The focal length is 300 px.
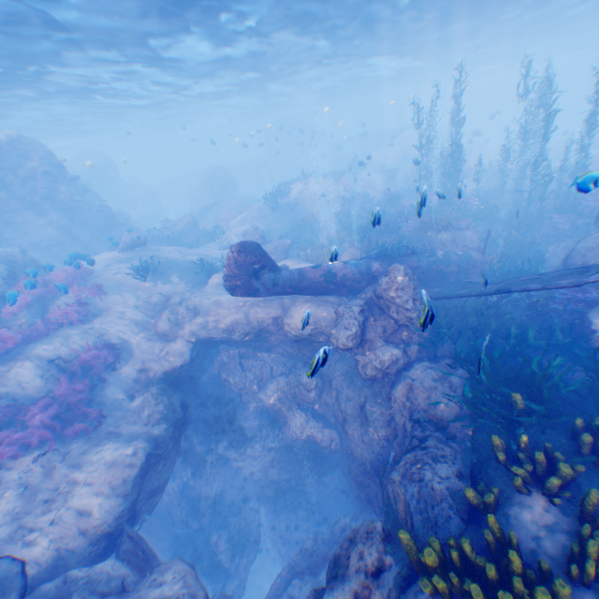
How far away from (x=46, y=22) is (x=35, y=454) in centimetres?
1743

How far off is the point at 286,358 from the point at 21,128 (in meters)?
39.5

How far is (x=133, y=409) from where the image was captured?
413 inches

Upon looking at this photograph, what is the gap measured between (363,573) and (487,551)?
192cm

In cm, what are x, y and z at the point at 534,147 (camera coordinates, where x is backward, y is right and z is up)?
(-1488, 1169, 755)

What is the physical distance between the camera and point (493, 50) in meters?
35.6

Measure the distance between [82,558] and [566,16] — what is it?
47418 mm

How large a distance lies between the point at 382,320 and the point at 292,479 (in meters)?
9.17

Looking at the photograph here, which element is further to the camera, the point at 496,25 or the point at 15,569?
the point at 496,25

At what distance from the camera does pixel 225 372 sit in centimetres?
1361

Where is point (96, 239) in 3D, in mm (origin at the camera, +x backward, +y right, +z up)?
(-22906, -15498, 4617)

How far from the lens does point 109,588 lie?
5820 mm

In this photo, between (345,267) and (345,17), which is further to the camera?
(345,17)

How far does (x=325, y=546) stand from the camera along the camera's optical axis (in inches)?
408

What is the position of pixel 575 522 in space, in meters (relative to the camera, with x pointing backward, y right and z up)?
(-4.29, 3.94, -3.19)

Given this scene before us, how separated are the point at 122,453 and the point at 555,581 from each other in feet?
30.2

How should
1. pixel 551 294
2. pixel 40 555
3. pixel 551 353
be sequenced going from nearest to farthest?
1. pixel 40 555
2. pixel 551 353
3. pixel 551 294

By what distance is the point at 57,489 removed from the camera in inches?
308

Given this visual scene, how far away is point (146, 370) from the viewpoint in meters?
12.0

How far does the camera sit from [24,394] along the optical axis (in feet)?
31.9

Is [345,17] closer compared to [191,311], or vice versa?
[191,311]

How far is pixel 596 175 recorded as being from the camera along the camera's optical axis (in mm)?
4941

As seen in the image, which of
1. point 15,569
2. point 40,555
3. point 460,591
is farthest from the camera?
point 40,555
